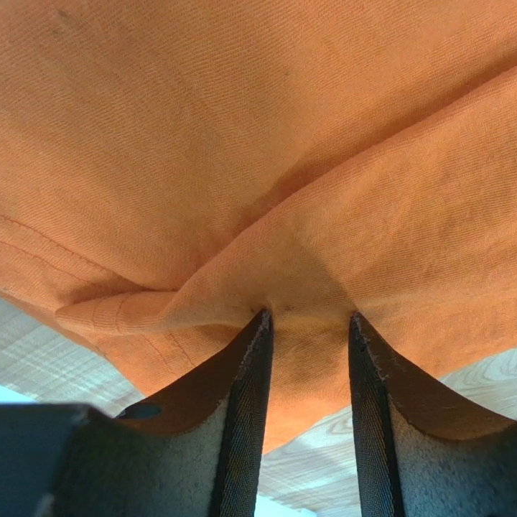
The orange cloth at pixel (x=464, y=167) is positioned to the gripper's right.
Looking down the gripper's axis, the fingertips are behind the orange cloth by 1.0cm.
